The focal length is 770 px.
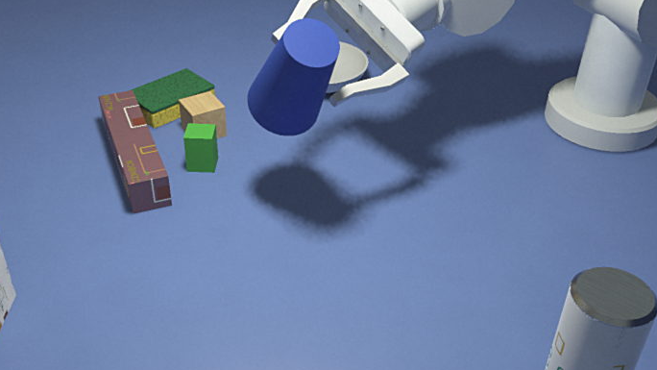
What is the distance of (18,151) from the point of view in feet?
3.142

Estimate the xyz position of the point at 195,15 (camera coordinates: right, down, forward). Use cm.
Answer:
(-22.2, -28.2, 128.6)

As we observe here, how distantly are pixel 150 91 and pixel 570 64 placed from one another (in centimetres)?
61.7

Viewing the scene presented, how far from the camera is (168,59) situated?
1162 mm

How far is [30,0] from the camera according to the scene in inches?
52.19

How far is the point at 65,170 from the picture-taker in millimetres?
927

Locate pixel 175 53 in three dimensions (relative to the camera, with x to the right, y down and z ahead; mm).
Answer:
(-235, -201, 1177)

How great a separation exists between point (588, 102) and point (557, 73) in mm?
168

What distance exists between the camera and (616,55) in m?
0.939

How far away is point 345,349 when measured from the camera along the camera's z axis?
0.712m

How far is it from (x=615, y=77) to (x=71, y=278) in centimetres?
67.3

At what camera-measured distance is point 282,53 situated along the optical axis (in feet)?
2.387

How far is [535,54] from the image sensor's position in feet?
3.922

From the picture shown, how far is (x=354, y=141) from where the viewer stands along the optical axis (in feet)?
3.253

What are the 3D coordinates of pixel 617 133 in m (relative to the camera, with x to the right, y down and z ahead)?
(0.353, -0.063, 0.963)

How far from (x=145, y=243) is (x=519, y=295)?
393 mm
